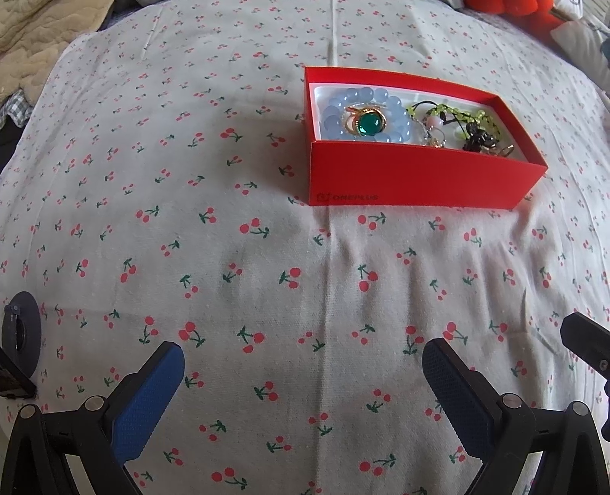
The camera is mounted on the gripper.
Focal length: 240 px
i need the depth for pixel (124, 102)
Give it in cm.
around 24.6 centimetres
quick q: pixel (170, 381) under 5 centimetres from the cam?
nope
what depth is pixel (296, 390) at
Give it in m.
around 0.134 metres
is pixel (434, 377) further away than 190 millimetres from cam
nope
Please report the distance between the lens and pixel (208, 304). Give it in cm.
around 15.7 centimetres
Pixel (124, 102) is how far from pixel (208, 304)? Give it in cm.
around 28.0 centimetres
